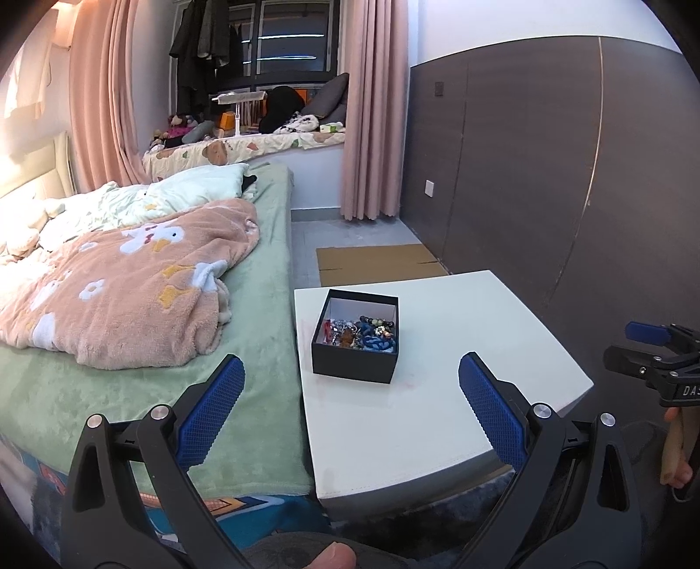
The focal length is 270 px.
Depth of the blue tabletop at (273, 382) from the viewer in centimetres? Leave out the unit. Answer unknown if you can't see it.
unknown

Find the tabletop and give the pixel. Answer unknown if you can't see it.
(437, 394)

